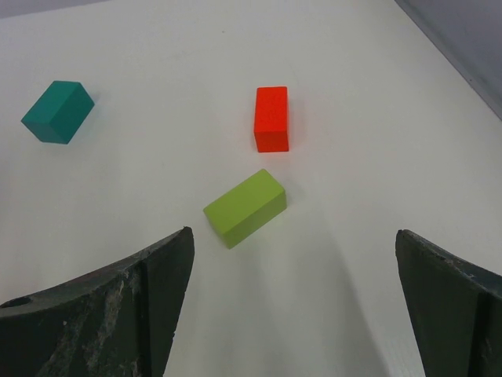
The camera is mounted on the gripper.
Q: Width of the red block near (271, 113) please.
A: Looks like 2.5 cm.
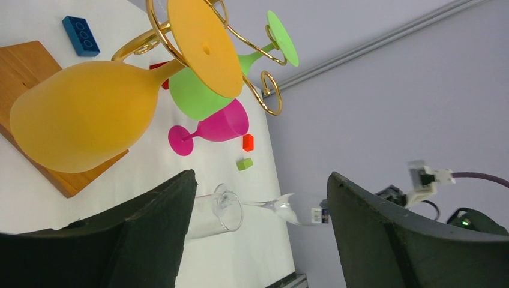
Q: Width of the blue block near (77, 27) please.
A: Looks like 3.9 cm.
